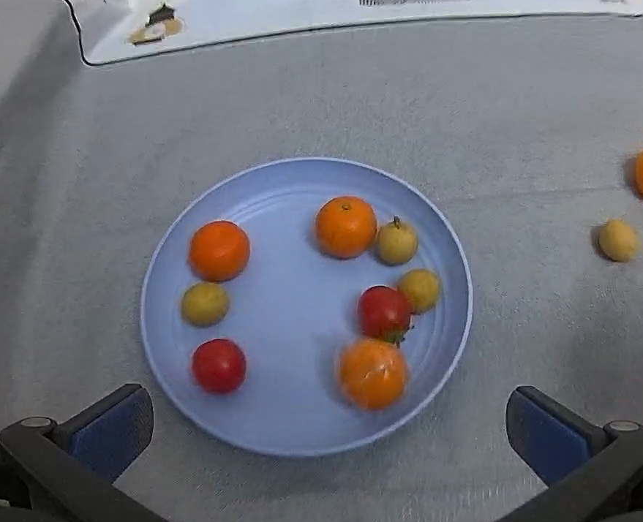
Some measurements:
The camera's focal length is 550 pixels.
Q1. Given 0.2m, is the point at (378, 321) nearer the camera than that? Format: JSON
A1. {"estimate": false}

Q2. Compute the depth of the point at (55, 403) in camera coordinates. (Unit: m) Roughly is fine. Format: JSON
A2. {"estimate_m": 0.31}

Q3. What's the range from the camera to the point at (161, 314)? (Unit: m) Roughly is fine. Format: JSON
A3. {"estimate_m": 0.32}

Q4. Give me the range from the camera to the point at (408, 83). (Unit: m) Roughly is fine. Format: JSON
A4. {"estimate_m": 0.43}

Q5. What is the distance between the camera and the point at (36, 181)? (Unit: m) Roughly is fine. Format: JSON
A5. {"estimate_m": 0.39}

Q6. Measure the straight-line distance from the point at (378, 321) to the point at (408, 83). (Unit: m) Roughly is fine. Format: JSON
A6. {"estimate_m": 0.22}

